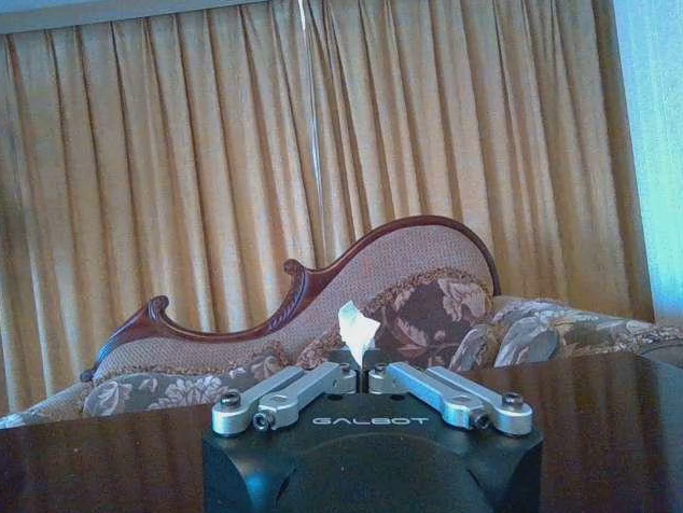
If I'm looking through this camera, how far away is pixel (109,107)? Use a full sentence.
The camera sees pixel (109,107) at a depth of 2.19 m.
hey which is further back, pixel (486,196) or pixel (641,16)
Use a full sentence.
Measured from the camera, the farther of pixel (486,196) and pixel (641,16) is pixel (486,196).
Judging from the image, how far is pixel (486,196) from pixel (641,16)? Use a full sentence.
A straight line from pixel (486,196) to pixel (641,16) would be 0.94 m long.
